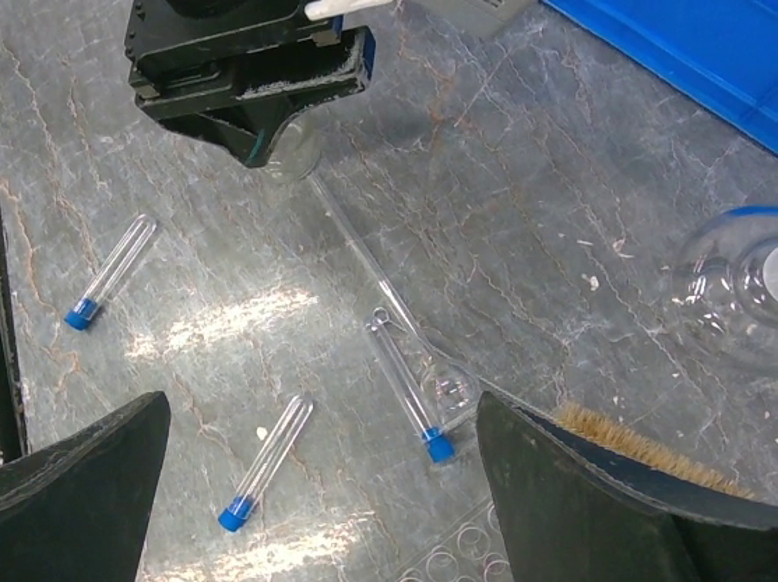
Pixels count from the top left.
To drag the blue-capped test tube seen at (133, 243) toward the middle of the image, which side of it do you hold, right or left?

right

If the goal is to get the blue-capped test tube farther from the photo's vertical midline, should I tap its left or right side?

right

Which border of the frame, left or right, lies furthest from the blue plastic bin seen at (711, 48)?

left

